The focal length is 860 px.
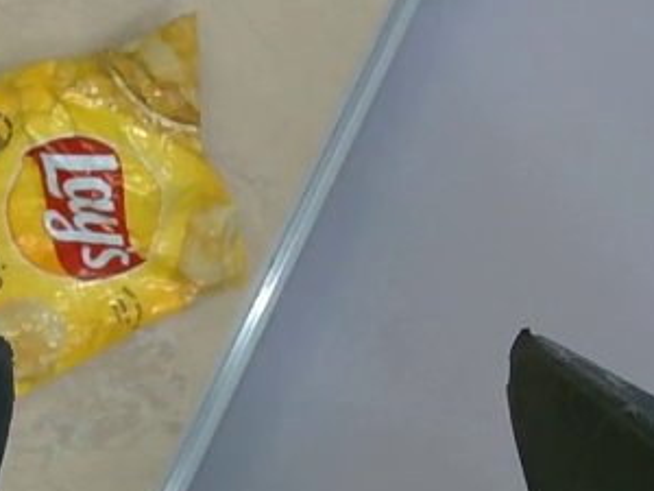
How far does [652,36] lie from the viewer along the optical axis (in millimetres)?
487

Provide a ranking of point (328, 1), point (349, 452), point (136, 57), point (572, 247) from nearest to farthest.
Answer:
point (136, 57), point (572, 247), point (349, 452), point (328, 1)

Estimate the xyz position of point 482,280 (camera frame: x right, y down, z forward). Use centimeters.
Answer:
(8.7, 2.0, 49.2)

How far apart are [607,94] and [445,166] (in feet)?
0.348

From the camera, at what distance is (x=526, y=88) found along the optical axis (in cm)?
53.3

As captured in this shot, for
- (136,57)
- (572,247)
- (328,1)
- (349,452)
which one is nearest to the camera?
(136,57)

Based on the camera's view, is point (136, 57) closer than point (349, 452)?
Yes

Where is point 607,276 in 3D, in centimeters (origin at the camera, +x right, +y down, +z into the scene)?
(14.0, 1.5, 44.2)

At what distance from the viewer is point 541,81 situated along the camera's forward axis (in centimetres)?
52.7

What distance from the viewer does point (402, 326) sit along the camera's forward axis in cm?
51.5

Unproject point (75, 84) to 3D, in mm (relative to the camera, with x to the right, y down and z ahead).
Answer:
(-122, -78, 406)

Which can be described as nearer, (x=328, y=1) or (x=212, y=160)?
(x=212, y=160)

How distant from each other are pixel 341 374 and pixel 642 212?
198 mm

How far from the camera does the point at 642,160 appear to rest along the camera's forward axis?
0.457 m

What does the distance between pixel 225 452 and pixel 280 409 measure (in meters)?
0.050

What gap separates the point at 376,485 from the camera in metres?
0.479

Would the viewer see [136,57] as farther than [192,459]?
No

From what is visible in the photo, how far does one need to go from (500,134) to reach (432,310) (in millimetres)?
117

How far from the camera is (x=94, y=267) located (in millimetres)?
446

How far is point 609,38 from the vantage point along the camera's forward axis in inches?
19.96

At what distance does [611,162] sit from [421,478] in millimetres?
197

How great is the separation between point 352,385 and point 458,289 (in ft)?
0.286

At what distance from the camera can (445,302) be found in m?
0.502
